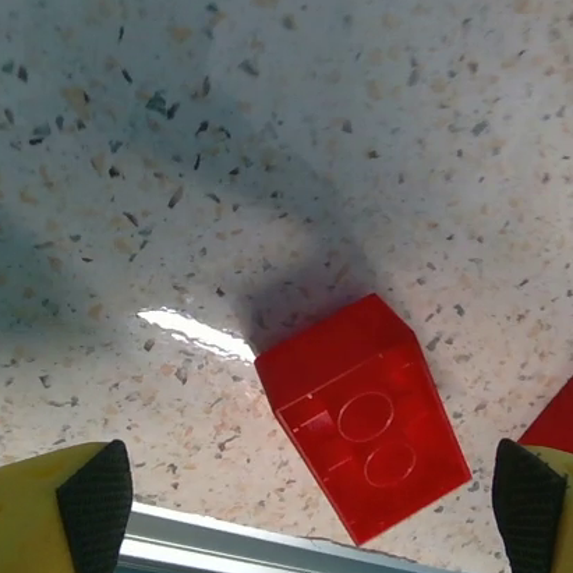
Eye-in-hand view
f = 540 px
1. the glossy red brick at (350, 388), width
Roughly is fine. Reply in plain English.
The real-world width of the glossy red brick at (350, 388) is close to 3 cm.
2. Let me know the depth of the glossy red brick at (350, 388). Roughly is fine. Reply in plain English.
The range from the camera to the glossy red brick at (350, 388) is 11 cm.
